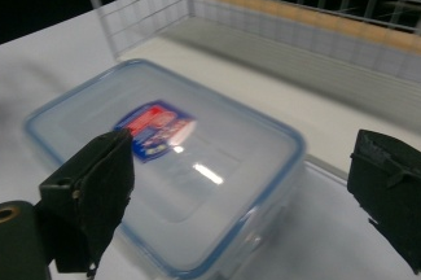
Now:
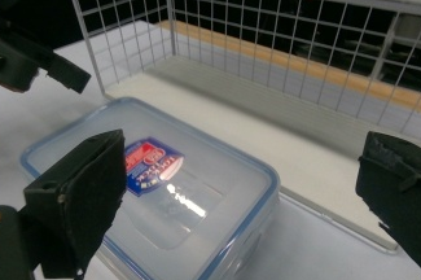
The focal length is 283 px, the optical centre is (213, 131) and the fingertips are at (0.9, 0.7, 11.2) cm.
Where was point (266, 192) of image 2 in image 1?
[290, 159]
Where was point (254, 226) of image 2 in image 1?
[275, 197]
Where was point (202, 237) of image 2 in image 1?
[215, 209]
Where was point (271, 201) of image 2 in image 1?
[296, 170]
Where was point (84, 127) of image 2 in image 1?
[91, 91]
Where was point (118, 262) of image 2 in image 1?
[120, 237]
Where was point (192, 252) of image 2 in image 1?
[202, 226]
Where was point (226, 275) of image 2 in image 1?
[241, 252]
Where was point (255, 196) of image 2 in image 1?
[278, 163]
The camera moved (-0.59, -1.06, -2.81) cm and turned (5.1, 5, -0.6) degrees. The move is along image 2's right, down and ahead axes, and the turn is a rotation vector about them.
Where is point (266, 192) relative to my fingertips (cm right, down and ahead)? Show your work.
Match in image 1: (290, 159)
Lens distortion: small
With the camera's turn undone = (290, 159) rotated by (-5.1, -5, 0.6) degrees = (264, 185)
Shift in y = 185 − 192 = -7 px, too small to triangulate
Depth by eye ≈ 20.3 cm
Right of the camera = (x − centre x) × depth / focal length = (266 − 213) × 20.3 / 283 = 3.8 cm
Down from the camera = (y − centre y) × depth / focal length = (192 − 131) × 20.3 / 283 = 4.4 cm
From the fingertips = (right, down, depth) − fingertips = (3.8, 4.4, 20.3) − (0.9, 0.7, 11.2) = (2.9, 3.7, 9.1) cm
Between the fingers? no
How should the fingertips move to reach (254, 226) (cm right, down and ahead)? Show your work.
Match in image 1: (275, 197)
Lens distortion: small
With the camera's turn undone = (275, 197) rotated by (-5.1, -5, 0.6) degrees = (250, 224)
Shift in x = 250 − 254 = -4 px, too small to triangulate
Depth by eye ≈ 18.9 cm
Right of the camera = (x − centre x) × depth / focal length = (254 − 213) × 18.9 / 283 = 2.7 cm
Down from the camera = (y − centre y) × depth / focal length = (226 − 131) × 18.9 / 283 = 6.3 cm
From the fingertips = (right, down, depth) − fingertips = (2.7, 6.3, 18.9) − (0.9, 0.7, 11.2) = (1.8, 5.6, 7.7) cm
Between the fingers? no
